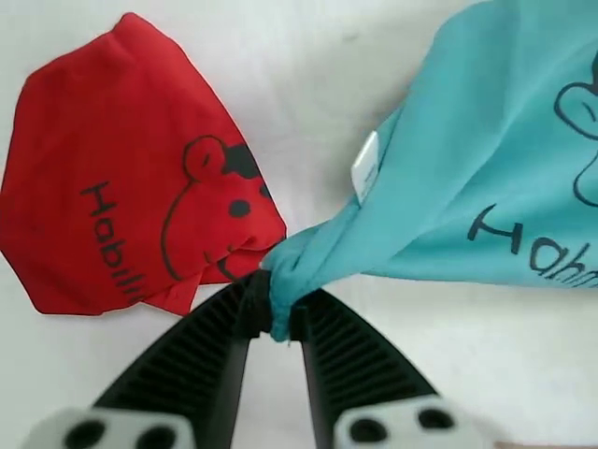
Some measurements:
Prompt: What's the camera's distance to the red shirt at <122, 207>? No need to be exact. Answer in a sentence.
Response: From where the picture was taken, the red shirt at <122, 207> is about 0.24 m away.

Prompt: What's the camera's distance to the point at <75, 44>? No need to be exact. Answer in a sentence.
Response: From where the picture was taken, the point at <75, 44> is about 0.25 m away.

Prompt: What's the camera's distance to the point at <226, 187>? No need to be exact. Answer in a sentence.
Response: From where the picture was taken, the point at <226, 187> is about 0.22 m away.

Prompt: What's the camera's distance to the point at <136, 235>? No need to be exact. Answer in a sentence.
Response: From where the picture was taken, the point at <136, 235> is about 0.23 m away.

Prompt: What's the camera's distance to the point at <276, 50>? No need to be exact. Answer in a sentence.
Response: From where the picture was taken, the point at <276, 50> is about 0.23 m away.

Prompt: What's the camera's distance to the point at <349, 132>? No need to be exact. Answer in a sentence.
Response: From where the picture was taken, the point at <349, 132> is about 0.23 m away.

